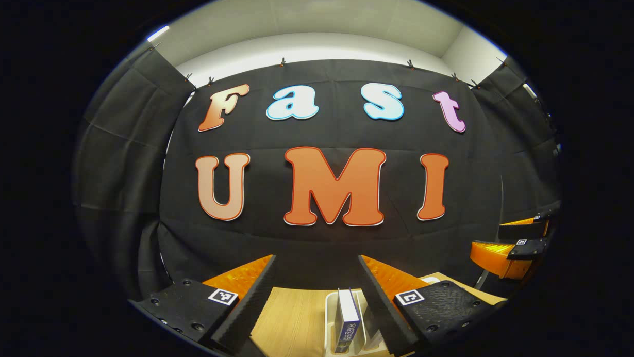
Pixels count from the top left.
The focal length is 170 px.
- Can you tell how far the spot at [267, 157] is from the camera in metres? Just the number.
= 0.646
- Are the camera and the spot at [386, 136] separated by more than 1 meter? Answer yes or no.
= No
- Work out how far the spot at [418, 180] is from the camera's viewpoint. Give it in metres. Just the number.
= 0.601
